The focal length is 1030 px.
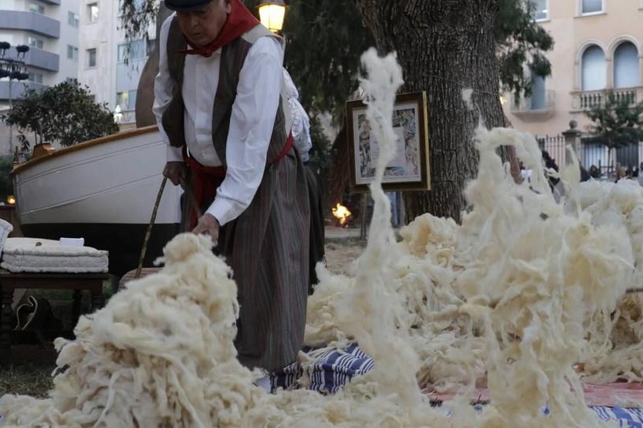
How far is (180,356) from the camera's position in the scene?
3.43m

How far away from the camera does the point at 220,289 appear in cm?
361

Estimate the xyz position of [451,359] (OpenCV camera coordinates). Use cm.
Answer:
(60, 67, 471)

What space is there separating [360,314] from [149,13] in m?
19.0

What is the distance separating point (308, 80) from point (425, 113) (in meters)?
12.1

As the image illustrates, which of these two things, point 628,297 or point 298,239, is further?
point 628,297

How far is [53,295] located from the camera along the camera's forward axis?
10.5 metres

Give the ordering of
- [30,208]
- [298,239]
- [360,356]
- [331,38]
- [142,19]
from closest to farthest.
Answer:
1. [298,239]
2. [360,356]
3. [30,208]
4. [331,38]
5. [142,19]

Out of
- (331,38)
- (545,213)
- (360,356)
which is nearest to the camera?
(545,213)

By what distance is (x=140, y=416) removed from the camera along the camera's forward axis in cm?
339

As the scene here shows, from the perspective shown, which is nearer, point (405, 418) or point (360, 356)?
point (405, 418)

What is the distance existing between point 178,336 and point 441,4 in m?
4.55

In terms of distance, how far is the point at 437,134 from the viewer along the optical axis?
24.3 feet

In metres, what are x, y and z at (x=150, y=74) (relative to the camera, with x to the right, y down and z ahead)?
(-1.33, -1.12, 8.45)

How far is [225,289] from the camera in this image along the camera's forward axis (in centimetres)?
363

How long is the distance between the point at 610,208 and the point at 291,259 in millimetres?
2256

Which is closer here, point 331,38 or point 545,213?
point 545,213

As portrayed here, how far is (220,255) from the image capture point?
14.9ft

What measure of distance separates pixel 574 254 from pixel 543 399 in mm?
430

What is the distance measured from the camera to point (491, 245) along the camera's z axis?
2953mm

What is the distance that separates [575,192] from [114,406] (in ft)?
5.25

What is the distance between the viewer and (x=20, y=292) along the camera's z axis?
807cm

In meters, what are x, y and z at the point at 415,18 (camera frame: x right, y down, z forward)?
(0.68, -1.42, 7.36)
